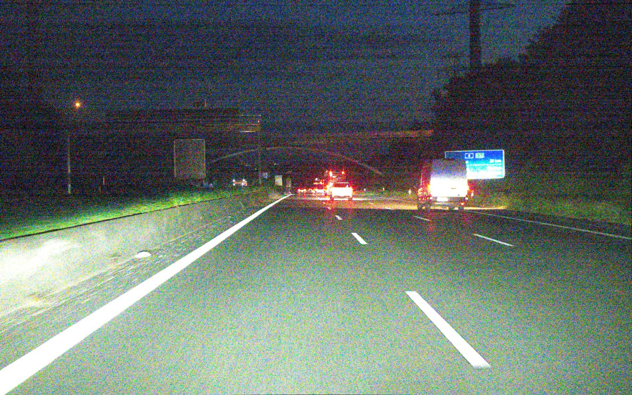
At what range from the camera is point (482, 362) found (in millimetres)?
9577

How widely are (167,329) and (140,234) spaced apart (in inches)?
436

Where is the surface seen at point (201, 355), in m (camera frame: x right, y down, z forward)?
(-0.97, 1.39, 9.76)

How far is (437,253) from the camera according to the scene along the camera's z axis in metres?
23.9

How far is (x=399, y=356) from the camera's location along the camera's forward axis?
32.2 ft

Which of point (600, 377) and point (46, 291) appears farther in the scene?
point (46, 291)

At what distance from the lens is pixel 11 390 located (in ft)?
26.7

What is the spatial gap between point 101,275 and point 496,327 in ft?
24.7

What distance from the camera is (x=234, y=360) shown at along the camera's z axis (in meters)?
9.47

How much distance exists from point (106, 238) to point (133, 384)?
1068 centimetres

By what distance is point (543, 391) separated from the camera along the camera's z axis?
26.9 feet

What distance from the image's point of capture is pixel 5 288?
12.6 meters

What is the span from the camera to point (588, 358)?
32.3ft

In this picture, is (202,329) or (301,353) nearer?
(301,353)

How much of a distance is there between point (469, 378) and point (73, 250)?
8797 millimetres

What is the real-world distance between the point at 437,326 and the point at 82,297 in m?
5.08

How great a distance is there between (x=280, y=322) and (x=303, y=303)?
1.82m

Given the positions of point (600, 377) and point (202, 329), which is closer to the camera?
point (600, 377)

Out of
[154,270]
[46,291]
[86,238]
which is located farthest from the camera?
[154,270]

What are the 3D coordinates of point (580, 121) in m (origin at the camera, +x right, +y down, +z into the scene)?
(18.11, -4.83, 76.49)

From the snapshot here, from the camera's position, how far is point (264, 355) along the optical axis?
988 cm

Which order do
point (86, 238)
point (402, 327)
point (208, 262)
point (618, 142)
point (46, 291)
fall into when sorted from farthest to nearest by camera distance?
1. point (618, 142)
2. point (208, 262)
3. point (86, 238)
4. point (46, 291)
5. point (402, 327)

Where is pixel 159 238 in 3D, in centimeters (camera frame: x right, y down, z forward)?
(-340, 98, 2485)
